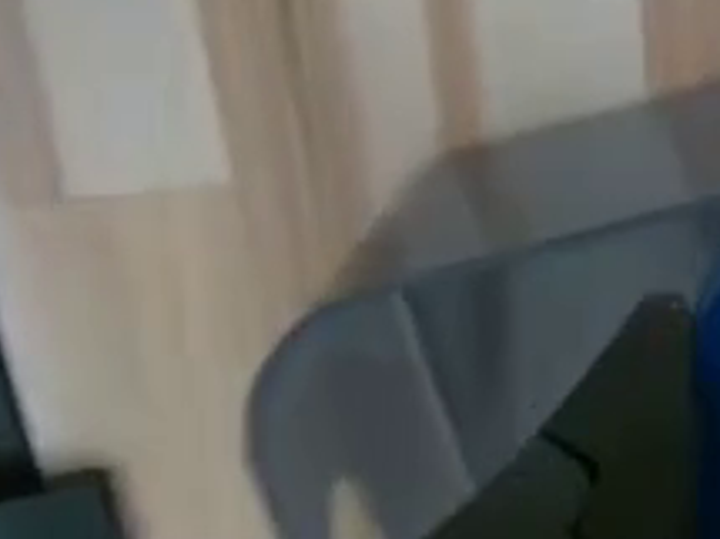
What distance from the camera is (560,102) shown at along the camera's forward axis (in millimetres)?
223

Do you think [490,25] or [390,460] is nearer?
[490,25]

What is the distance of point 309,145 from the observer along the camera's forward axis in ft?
0.769

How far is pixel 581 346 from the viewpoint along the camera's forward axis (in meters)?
0.243

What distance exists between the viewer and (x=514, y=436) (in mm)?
254

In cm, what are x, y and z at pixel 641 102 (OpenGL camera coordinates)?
(5.8, 3.4, -22.0)

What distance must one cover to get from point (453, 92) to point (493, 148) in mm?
15

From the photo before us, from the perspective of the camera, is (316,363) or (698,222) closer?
(698,222)

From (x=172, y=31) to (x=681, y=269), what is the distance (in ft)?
0.379

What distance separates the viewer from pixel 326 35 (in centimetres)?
22.5

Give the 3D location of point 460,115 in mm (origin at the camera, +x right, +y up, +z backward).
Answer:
(21, 32, -227)

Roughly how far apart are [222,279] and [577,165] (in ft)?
0.261

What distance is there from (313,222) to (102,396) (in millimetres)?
63

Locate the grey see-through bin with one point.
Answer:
[440,323]

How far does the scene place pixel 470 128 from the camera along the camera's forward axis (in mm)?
228

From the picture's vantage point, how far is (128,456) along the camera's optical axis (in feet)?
0.885

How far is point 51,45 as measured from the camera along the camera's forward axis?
0.234 metres
